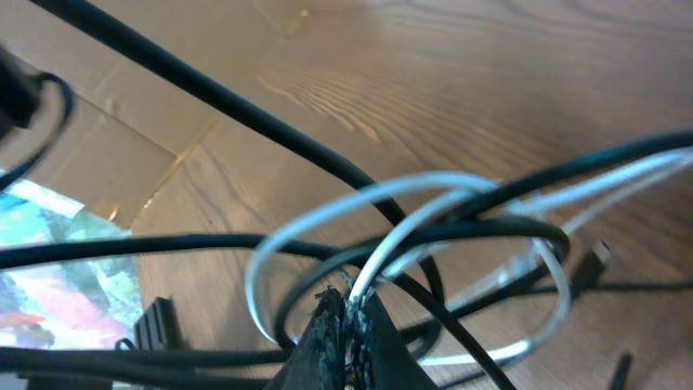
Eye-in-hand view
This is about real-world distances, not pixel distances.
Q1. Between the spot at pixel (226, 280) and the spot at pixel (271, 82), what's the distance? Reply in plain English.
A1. Going straight from the spot at pixel (226, 280) to the spot at pixel (271, 82) covers 44.3 centimetres.

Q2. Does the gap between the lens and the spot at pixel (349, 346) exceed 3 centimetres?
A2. Yep

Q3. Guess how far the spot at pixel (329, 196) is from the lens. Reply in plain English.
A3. The camera sees the spot at pixel (329, 196) at a depth of 45.9 centimetres.

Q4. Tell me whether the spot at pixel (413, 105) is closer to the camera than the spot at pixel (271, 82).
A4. Yep

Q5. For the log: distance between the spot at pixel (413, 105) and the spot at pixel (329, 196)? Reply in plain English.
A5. The 3D distance between the spot at pixel (413, 105) and the spot at pixel (329, 196) comes to 15.9 centimetres.

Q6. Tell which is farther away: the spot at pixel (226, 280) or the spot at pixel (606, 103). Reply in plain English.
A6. Of the spot at pixel (226, 280) and the spot at pixel (606, 103), the more remote from the camera is the spot at pixel (226, 280).

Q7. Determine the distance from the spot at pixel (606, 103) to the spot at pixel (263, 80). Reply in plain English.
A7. Measured point to point, the spot at pixel (606, 103) and the spot at pixel (263, 80) are 65.7 centimetres apart.

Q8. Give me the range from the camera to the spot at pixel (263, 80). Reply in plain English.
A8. The spot at pixel (263, 80) lies at roughly 78.8 centimetres from the camera.

